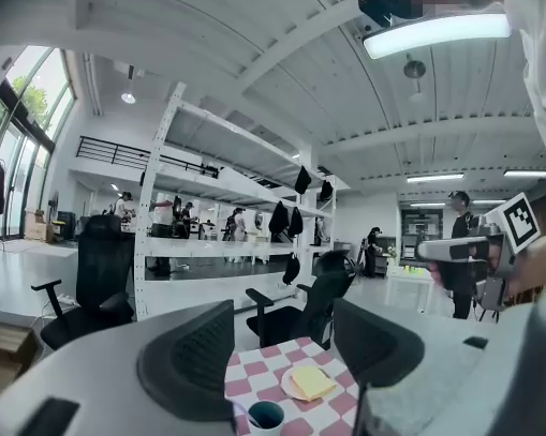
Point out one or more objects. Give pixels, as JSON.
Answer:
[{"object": "cup", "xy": [265, 420]}]

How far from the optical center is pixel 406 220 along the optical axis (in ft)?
14.180

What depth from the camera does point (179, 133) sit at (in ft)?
3.518

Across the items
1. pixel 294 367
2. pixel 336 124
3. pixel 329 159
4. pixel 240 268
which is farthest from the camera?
pixel 240 268

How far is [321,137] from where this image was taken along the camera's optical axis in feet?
8.458

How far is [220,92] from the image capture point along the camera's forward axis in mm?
1442

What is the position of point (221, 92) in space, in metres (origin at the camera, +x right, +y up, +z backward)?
(-0.560, 1.338, -1.449)

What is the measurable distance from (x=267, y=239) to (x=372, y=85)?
12.241 feet

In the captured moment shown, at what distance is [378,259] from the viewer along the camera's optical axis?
4.309 meters

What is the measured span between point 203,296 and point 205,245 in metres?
0.373

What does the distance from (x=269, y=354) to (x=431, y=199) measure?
6303mm

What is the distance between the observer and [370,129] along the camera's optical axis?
82.78 inches

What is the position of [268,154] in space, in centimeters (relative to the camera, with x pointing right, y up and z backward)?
(-4.1, 55.4, -136.3)

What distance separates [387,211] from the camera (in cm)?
430.0

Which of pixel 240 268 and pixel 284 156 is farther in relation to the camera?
pixel 240 268

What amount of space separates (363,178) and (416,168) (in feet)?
4.845

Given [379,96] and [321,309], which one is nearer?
[321,309]

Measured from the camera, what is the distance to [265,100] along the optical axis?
1.813 meters
